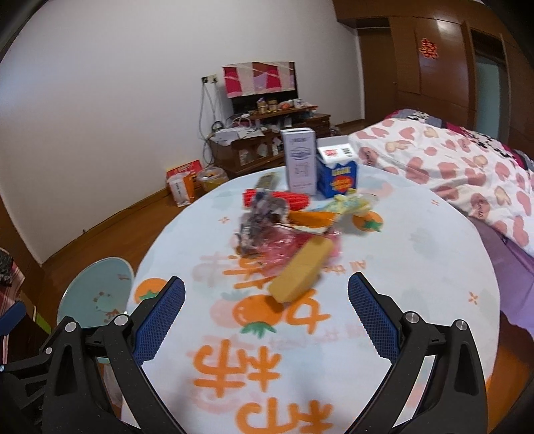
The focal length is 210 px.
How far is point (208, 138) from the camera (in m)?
1.98
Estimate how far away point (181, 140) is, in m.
1.84
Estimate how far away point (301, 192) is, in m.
0.40
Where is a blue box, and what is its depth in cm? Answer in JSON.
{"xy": [338, 173], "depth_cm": 36.1}
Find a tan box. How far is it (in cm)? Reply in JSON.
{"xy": [301, 270], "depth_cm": 21.7}
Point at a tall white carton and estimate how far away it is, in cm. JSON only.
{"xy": [298, 160], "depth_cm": 36.3}
